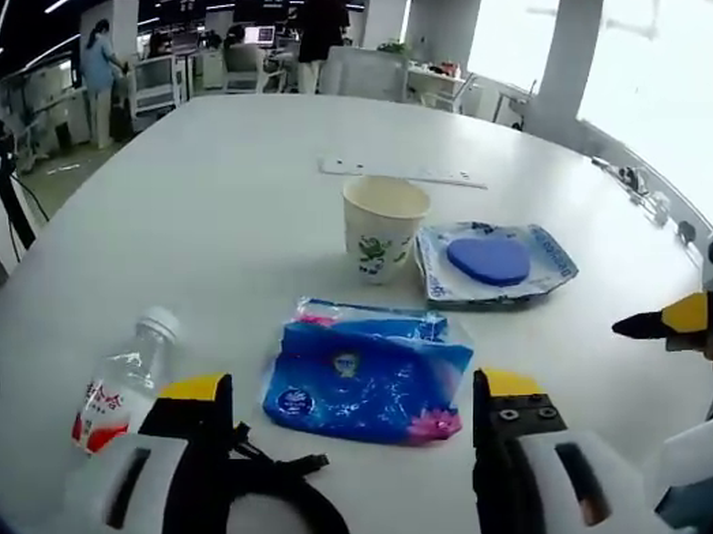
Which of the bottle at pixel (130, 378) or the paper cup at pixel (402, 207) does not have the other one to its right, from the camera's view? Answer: the paper cup
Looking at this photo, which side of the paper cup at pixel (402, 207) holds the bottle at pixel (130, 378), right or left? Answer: left
